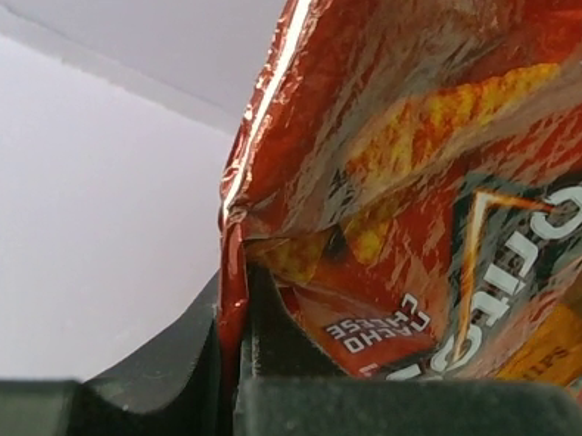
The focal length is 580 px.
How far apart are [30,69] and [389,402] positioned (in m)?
0.591

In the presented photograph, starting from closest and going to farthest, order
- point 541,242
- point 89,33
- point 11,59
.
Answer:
1. point 541,242
2. point 11,59
3. point 89,33

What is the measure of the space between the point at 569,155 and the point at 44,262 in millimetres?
394

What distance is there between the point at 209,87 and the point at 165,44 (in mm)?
79

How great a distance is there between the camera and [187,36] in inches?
23.64

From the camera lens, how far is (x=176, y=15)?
0.577 meters

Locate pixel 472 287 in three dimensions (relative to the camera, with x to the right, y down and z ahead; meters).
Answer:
(0.054, 0.021, 0.176)

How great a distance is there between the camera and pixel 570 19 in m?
0.144

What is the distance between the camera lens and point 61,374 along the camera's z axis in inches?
16.11

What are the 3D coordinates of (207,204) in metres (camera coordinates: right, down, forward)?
(-0.091, -0.015, 0.622)

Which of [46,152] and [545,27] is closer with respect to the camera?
[545,27]

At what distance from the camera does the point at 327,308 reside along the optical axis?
0.149 meters

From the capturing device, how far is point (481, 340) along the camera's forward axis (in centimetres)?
18.8

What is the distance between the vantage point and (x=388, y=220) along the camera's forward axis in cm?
14.8

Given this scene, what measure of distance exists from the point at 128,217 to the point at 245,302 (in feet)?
1.470

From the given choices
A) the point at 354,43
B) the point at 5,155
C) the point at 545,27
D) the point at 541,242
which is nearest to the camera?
the point at 354,43

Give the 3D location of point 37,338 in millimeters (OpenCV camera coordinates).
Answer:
(-184, 87, 412)

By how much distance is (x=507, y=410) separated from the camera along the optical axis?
33mm

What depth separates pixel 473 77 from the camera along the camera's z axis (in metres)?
0.140

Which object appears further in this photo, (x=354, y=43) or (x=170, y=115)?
(x=170, y=115)

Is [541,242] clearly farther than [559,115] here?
Yes

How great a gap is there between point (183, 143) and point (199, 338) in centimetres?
57.5

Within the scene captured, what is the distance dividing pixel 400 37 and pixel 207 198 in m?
0.526
